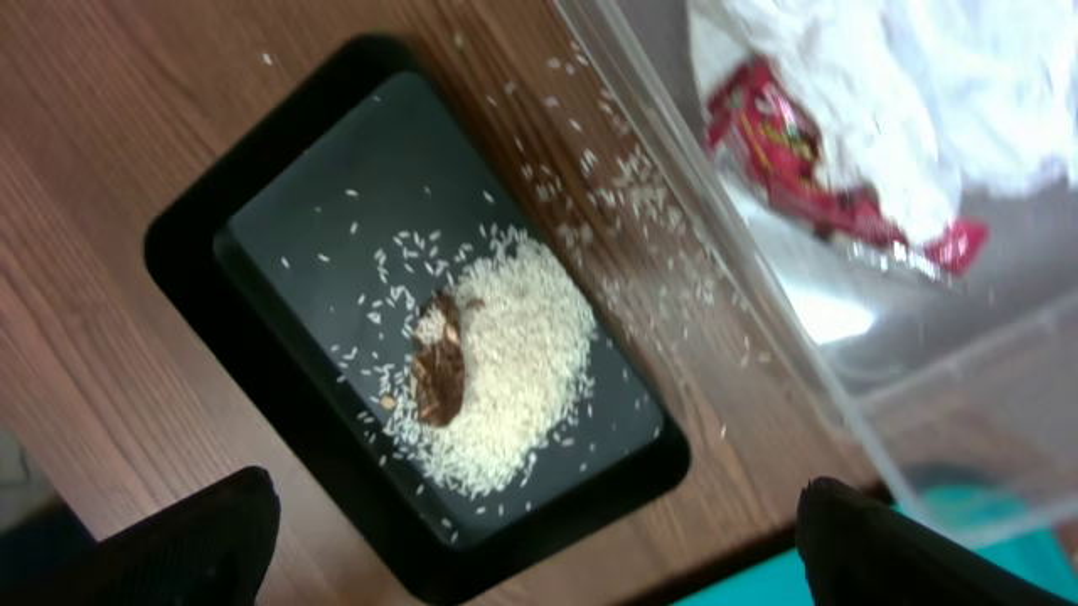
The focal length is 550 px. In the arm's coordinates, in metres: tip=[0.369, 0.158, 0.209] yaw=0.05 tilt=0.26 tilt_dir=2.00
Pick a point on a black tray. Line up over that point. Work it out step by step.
Black tray: at (361, 159)
Going straight down, the gripper lands at: (579, 288)
Gap right in the picture ≈ -0.120 m
Gap up in the picture ≈ 0.068 m
Picture right, in the arm's axes = (cos(yaw), sin(yaw)) = (cos(0.05), sin(0.05)) = (0.999, 0.050)
Picture up, in the arm's axes = (-sin(yaw), cos(yaw)) = (-0.050, 0.999)
Move = gap right * picture right + gap up * picture up = -0.120 * (0.999, 0.050) + 0.068 * (-0.050, 0.999) = (-0.123, 0.062) m
Goal = tip + move = (0.369, 0.158) + (-0.123, 0.062) = (0.246, 0.220) m
Length of the move = sqrt((-0.123)^2 + 0.062^2) = 0.138 m
Lined up to begin with (within 0.02 m)? 0.138 >= 0.02, so no
